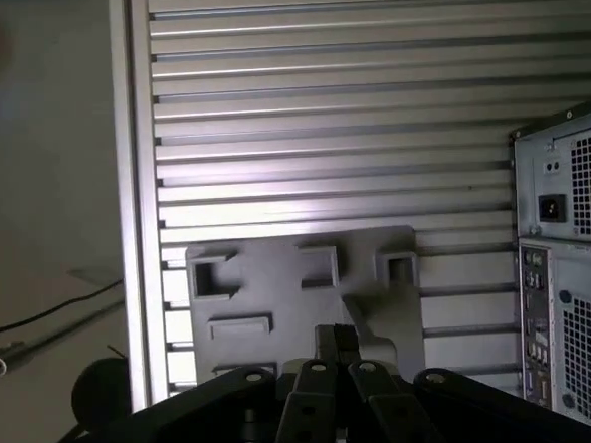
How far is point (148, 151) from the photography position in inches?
15.02

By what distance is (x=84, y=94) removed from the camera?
1.174 m

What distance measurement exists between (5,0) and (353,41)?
1307 millimetres

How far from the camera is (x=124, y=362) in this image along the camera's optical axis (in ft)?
3.845

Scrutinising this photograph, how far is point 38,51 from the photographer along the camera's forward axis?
1173 millimetres

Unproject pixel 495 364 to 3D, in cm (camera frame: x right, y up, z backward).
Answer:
(19.3, -13.8, -37.9)

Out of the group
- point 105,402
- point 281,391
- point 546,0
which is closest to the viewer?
point 281,391

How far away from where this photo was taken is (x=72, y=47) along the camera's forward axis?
1.173m

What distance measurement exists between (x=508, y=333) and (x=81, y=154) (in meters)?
1.200

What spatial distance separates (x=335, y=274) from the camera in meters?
0.334

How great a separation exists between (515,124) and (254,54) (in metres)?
0.256

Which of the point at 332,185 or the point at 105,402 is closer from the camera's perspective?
the point at 332,185

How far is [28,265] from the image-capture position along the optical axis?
1.195 meters

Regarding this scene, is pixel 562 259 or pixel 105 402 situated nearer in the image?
pixel 562 259

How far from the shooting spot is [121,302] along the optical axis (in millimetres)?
782

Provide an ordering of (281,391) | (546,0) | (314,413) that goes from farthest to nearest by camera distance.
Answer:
(546,0) → (281,391) → (314,413)

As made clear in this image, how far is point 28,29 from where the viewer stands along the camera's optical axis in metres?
1.173

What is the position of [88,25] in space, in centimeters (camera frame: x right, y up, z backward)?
(-61.3, 58.2, -117.2)

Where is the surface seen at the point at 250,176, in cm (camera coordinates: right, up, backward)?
(-4.3, 4.3, -38.1)

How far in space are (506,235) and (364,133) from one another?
0.167m

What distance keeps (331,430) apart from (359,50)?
0.356m

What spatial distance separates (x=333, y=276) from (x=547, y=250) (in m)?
0.176

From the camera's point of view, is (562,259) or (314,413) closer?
(314,413)
